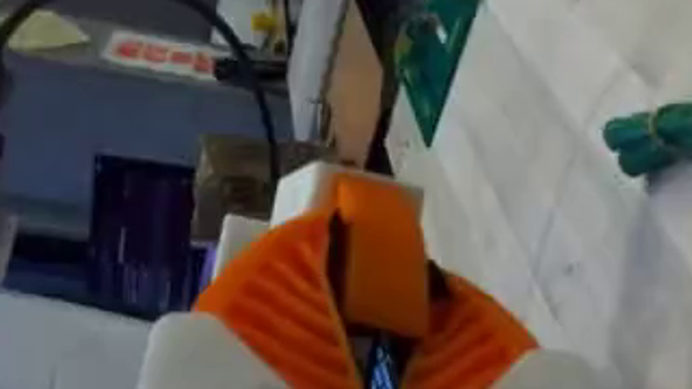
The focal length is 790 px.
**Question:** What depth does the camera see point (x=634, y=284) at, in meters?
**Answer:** approx. 0.359 m

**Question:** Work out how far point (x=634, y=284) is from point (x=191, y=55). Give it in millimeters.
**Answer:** approx. 3165 mm

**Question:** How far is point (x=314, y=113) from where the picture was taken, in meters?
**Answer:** approx. 2.170 m

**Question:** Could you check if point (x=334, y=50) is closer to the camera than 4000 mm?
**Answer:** yes

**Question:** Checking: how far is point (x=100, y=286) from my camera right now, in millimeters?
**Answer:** approx. 2122 mm

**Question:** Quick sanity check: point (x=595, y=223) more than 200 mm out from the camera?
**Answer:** yes

